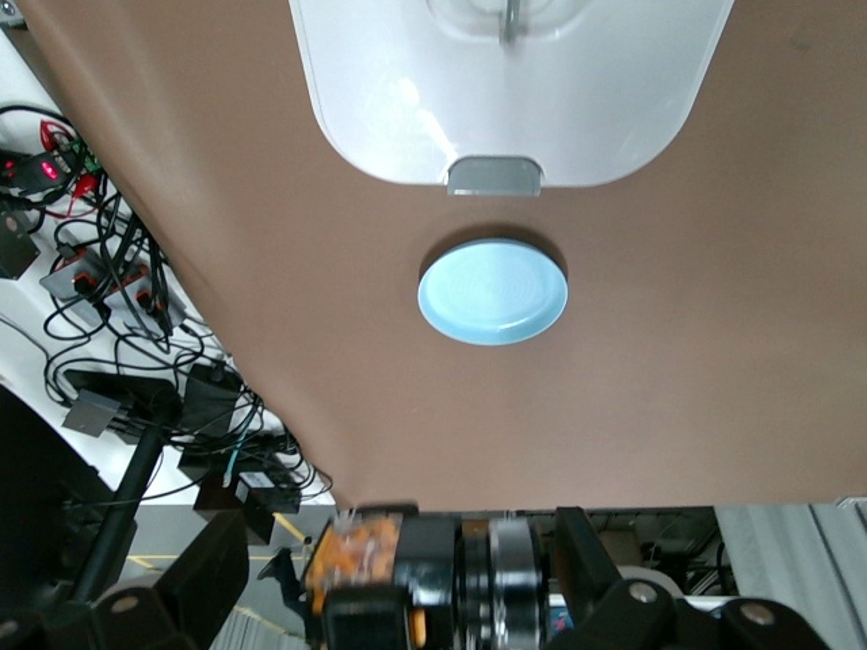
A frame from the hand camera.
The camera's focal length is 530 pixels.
Q: Locate any box with one point. (Use absent if it's out of view.)
A: 408,110
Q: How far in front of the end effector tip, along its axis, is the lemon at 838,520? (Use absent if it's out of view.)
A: absent
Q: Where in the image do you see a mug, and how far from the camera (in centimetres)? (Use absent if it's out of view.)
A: absent
